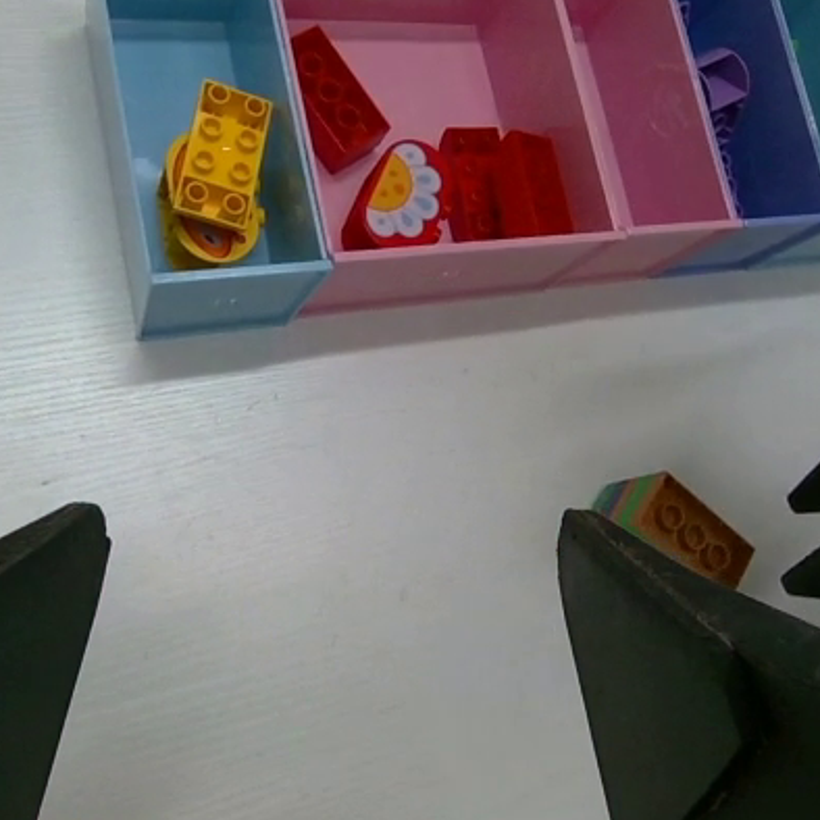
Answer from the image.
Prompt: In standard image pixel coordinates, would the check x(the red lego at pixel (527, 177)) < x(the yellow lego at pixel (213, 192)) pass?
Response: no

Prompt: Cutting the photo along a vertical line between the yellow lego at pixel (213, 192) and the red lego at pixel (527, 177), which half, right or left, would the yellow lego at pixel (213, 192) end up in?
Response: left

